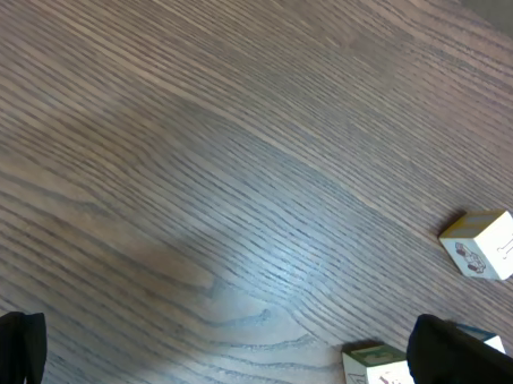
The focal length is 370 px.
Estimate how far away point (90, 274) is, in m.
0.209
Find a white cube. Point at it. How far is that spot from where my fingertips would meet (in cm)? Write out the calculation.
Where the fingertips would meet: at (210, 335), depth ≈ 9.5 cm
White cube: at (485, 241), depth ≈ 21.2 cm
Ahead = object depth − fingertip depth = 21.2 − 9.5 = 11.7 cm
Right of the fingertips ≈ 15.9 cm
Down from the fingertips ≈ -1.2 cm
Distance = √(ahead² + right² + down²) = √(11.7² + 15.9² + (-1.2)²) = 19.8 cm
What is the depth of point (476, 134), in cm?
25.3
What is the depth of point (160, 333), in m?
0.211
